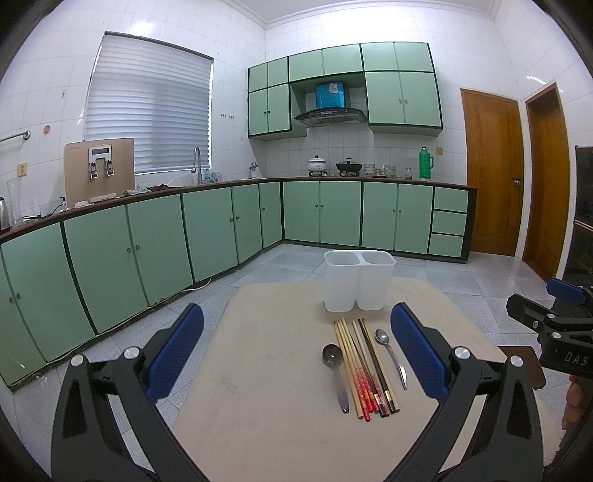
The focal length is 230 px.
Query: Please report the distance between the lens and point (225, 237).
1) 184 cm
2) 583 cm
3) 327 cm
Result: 1)
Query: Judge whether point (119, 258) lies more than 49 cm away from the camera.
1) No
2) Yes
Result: 2)
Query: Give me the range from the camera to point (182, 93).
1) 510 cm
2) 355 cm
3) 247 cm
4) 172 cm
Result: 4)
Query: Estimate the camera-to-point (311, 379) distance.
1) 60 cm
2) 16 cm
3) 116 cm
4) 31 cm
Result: 4)
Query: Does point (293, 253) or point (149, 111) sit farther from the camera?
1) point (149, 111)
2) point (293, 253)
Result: 2)
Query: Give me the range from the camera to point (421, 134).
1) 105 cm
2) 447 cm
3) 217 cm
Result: 3)
